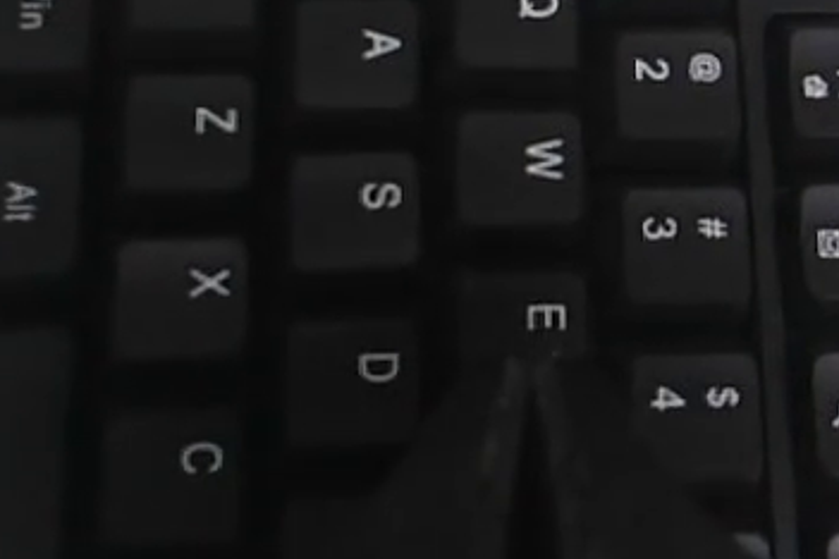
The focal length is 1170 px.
Moving forward 2 cm along where it's aimed, does the hand stay short of the keyboard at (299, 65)?
Answer:
Yep
what sideways move puts the gripper in line with the keyboard?
Answer:
2.6 cm to the left
Gripper-frame vertical error to the keyboard?
Answer:
3.8 cm up
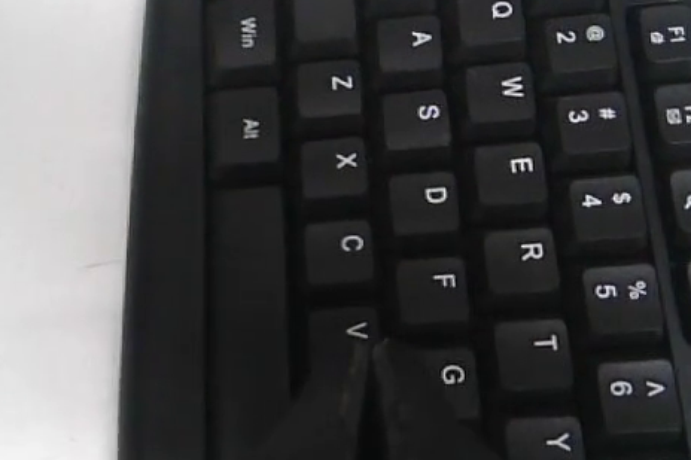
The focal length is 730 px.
Moving forward 3 cm along where it's aimed, does the hand stay short of the keyboard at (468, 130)?
Answer:
Yep
what sideways move puts the gripper in line with the keyboard?
Answer:
2.3 cm to the right
Gripper-frame vertical error to the keyboard?
Answer:
3.8 cm up
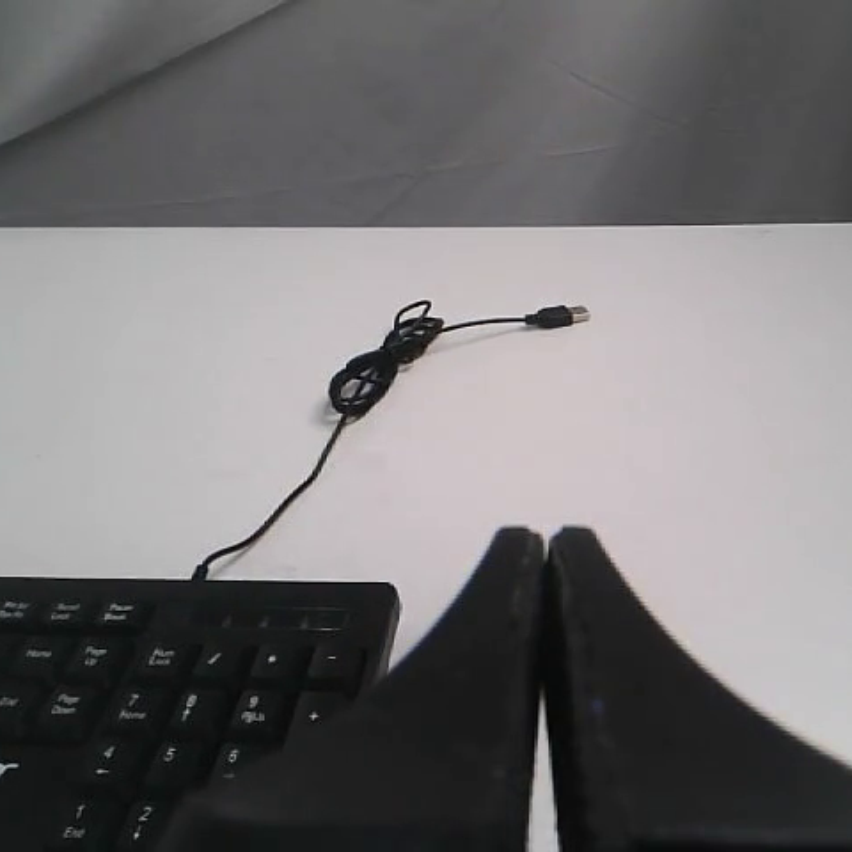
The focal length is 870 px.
Moving forward 16 cm along where it's aimed, does the hand stay short of the keyboard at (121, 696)?
Answer:
Nope
what sideways move puts the gripper in line with the keyboard?
Answer:
12.8 cm to the left
Gripper-frame vertical error to the keyboard?
Answer:
11.1 cm down
